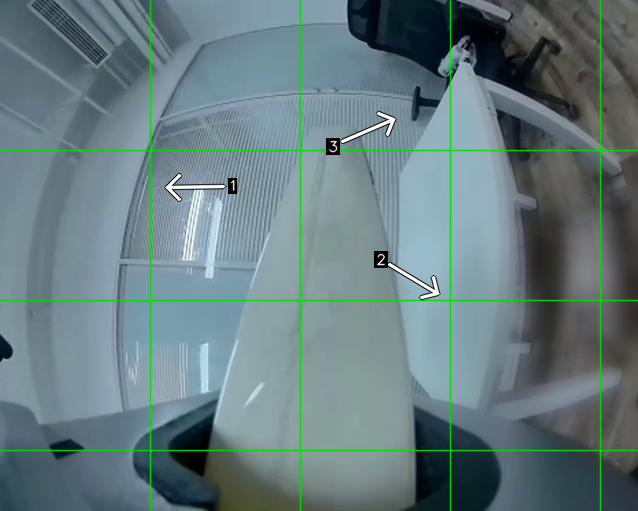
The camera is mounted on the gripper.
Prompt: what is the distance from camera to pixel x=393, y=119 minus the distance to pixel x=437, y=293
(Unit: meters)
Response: Pixel x=393, y=119 sits 0.551 metres further back.

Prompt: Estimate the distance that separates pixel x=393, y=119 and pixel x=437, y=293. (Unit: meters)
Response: About 1.004 metres.

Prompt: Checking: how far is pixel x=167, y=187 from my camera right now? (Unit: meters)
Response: It's about 1.070 metres away.

